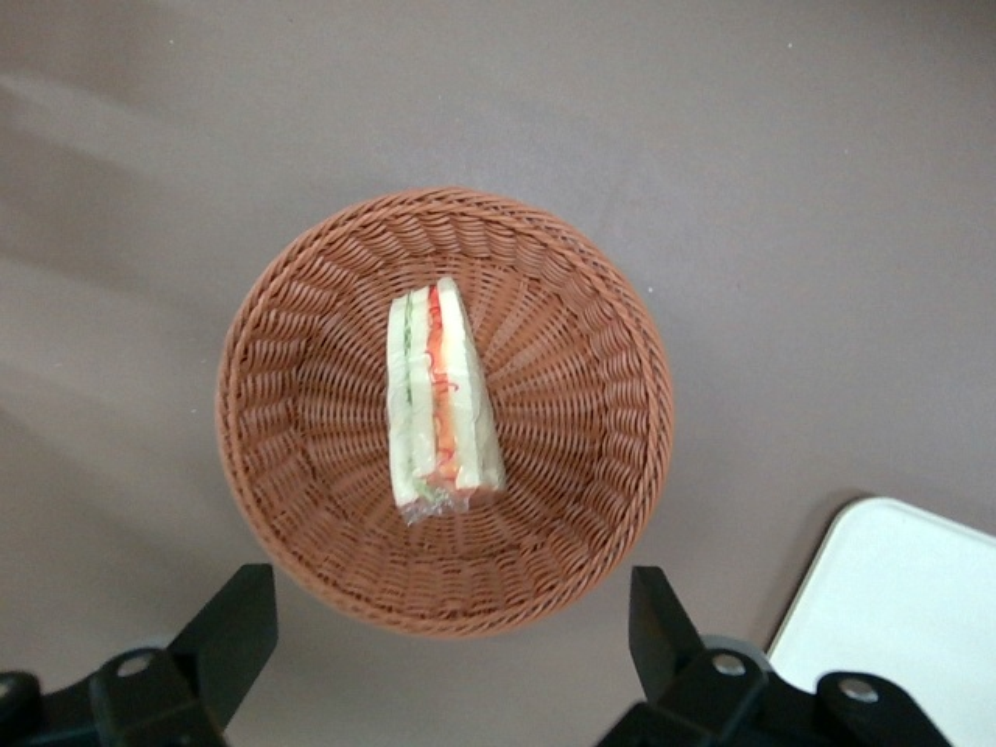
Is there more horizontal room between the tray at (x=903, y=609) and the right edge of the photo than between it and the left edge?
a: yes
b: no
-> b: no
Panning which way, right or left, would carry the tray at (x=903, y=609) out of view before it ever reaches the centre?
a: right
b: left
-> b: left
